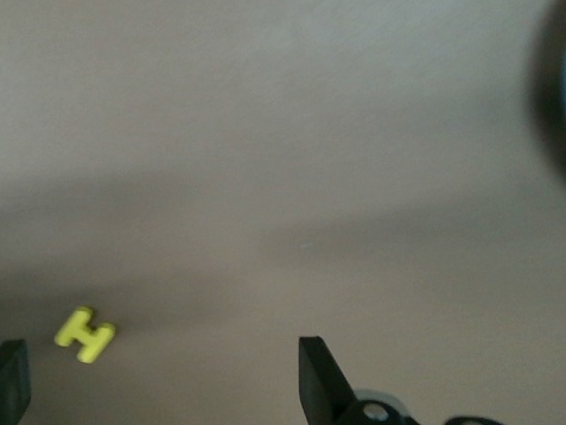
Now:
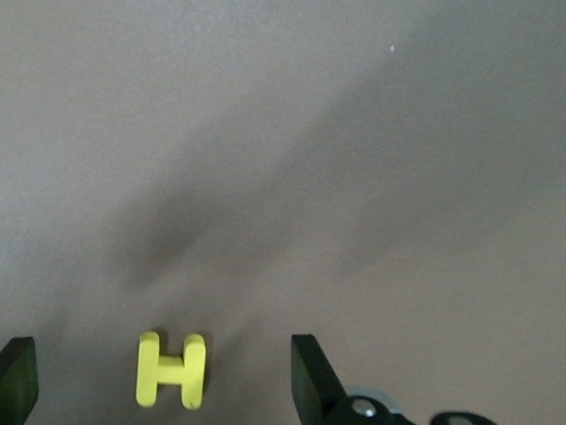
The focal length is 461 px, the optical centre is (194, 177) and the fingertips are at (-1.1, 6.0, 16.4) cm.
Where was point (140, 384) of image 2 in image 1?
[59, 334]
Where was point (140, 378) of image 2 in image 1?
[60, 331]
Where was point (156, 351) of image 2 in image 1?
[82, 320]
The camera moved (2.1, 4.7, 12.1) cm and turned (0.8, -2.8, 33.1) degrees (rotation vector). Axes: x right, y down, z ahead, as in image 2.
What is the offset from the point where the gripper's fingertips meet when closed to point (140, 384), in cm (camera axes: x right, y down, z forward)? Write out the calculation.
Same point in image 1: (59, 334)
Lens distortion: small
Without the rotation = (59, 334) rotated by (-0.8, 2.8, -33.1) degrees = (190, 382)
Parallax in x = 190 - 140 = 50 px
Pixels from centre = 190 - 194 = -4 px
Depth = (focal length × move right - pixels from centre × move ahead) / parallax = (461 × 2.1 - (-4) × 12.1) / 50 = (968.1 - (-48.4)) / 50 = 1016.5 / 50 = 20.3 cm
Right of the camera = (x - centre x) × depth / focal length = (140 - 194) × 20.3 / 461 = -2.4 cm
Down from the camera = (y - centre y) × depth / focal length = (384 - 177) × 20.3 / 461 = 9.1 cm
From the fingertips = (right, down, depth) - fingertips = (-2.4, 9.1, 20.3) - (-1.1, 6.0, 16.4) = (-1.3, 3.1, 3.9) cm
Would closing now pinch that exact spot? no
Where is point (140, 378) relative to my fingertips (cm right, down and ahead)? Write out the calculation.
Same point in image 1: (60, 331)
Lens distortion: small
Without the rotation = (60, 331) rotated by (-0.8, 2.8, -33.1) degrees = (189, 379)
Parallax in x = 189 - 140 = 49 px
Pixels from centre = 189 - 194 = -5 px
Depth = (focal length × move right - pixels from centre × move ahead) / parallax = (461 × 2.1 - (-5) × 12.1) / 49 = (968.1 - (-60.5)) / 49 = 1028.6 / 49 = 21.0 cm
Right of the camera = (x - centre x) × depth / focal length = (140 - 194) × 21.0 / 461 = -2.5 cm
Down from the camera = (y - centre y) × depth / focal length = (378 - 177) × 21.0 / 461 = 9.2 cm
From the fingertips = (right, down, depth) - fingertips = (-2.5, 9.2, 21.0) - (-1.1, 6.0, 16.4) = (-1.4, 3.2, 4.6) cm
Would closing now pinch that exact spot? no
